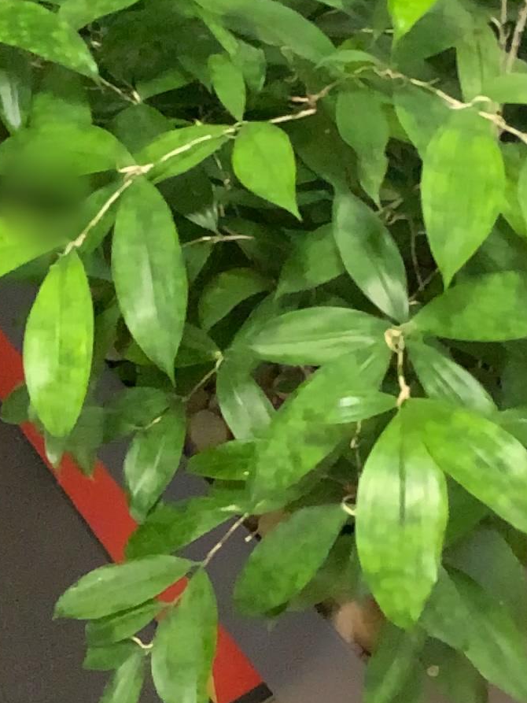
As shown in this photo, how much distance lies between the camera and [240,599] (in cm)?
82

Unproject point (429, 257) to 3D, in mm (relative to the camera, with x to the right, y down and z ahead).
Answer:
(110, -62, 821)

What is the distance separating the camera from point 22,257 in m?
0.79

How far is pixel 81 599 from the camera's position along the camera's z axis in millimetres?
770

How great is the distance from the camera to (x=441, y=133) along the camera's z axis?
2.11 feet

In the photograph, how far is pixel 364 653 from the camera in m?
0.88

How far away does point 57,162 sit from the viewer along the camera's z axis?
2.55 ft

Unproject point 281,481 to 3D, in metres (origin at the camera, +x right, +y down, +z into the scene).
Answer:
(0.01, 0.07, 0.69)

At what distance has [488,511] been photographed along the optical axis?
0.61 metres

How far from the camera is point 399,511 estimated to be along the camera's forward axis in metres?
0.61

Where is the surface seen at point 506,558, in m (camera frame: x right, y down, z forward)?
(0.16, 0.14, 0.83)

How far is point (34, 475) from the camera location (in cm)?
179
